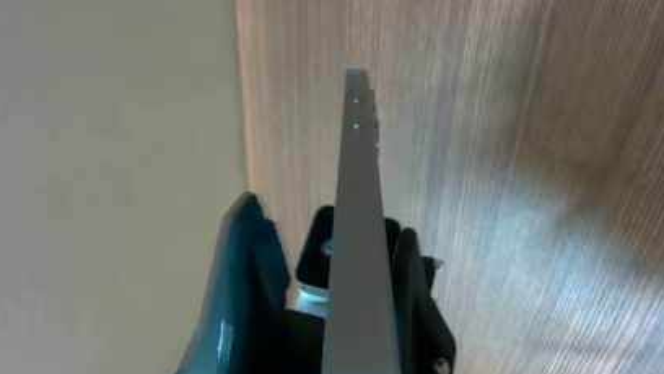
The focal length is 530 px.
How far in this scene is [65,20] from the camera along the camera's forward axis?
1.272ft

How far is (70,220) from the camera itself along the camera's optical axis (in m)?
0.458

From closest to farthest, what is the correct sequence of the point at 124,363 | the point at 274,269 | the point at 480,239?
1. the point at 274,269
2. the point at 480,239
3. the point at 124,363

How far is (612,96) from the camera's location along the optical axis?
24.8cm

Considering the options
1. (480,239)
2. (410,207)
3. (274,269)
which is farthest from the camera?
(410,207)

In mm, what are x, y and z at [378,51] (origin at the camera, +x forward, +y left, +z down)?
(358, -32, -91)

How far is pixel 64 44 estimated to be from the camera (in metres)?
0.395

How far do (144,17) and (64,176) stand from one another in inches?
5.67

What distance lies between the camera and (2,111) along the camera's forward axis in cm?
38.6

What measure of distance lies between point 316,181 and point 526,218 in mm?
212

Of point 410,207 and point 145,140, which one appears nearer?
point 410,207

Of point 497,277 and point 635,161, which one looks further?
point 497,277

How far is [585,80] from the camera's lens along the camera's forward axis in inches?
10.07

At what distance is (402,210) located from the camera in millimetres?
399

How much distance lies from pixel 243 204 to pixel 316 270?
0.096 metres

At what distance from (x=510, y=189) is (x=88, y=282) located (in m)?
0.392

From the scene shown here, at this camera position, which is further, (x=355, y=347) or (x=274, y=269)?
(x=274, y=269)

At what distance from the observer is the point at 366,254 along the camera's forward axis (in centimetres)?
9.3

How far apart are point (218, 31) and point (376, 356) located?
0.443 meters

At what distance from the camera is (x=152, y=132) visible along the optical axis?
475mm

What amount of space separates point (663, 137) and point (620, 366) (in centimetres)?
14.4

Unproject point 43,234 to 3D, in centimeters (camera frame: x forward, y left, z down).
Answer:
(44.9, 24.1, 4.1)

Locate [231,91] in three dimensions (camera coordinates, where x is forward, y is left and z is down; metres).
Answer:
(0.512, 0.095, -0.090)
